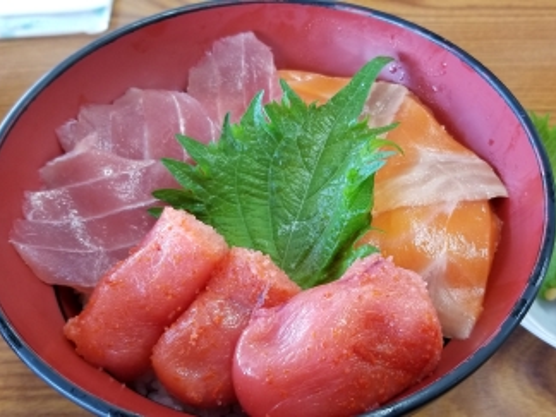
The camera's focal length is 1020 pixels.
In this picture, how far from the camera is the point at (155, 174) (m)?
~0.321m.
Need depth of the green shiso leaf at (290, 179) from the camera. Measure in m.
~0.311m.
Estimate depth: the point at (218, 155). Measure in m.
~0.310m.
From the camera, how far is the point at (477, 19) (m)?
~0.455m.
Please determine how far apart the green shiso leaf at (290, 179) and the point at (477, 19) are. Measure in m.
~0.179m.
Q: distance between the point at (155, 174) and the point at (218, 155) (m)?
~0.024m.
